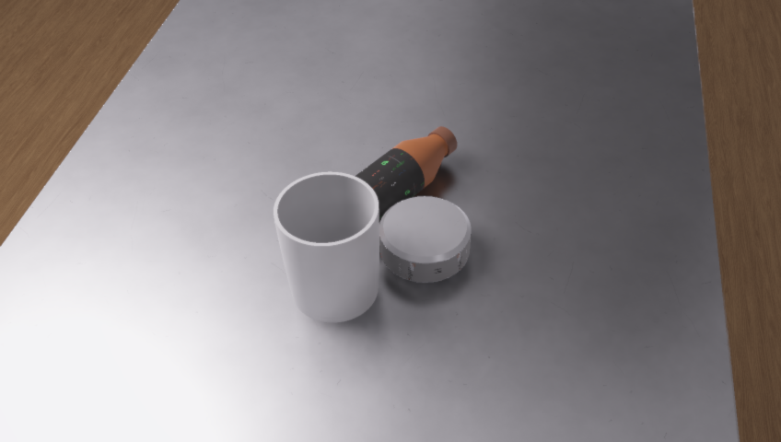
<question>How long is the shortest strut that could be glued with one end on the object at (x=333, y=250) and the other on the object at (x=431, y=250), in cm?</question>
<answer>1.0</answer>
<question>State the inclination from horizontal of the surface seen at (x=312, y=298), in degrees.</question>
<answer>87</answer>
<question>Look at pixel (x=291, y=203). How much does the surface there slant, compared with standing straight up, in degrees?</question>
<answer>1</answer>
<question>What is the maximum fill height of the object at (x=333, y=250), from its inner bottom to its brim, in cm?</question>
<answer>10.0</answer>
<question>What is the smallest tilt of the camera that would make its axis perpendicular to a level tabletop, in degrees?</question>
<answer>44</answer>
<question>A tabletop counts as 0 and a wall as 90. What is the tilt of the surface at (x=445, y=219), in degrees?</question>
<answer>0</answer>
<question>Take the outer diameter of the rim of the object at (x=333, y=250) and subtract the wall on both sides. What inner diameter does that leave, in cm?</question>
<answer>8.0</answer>
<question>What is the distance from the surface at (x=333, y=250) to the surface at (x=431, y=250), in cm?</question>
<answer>11.6</answer>
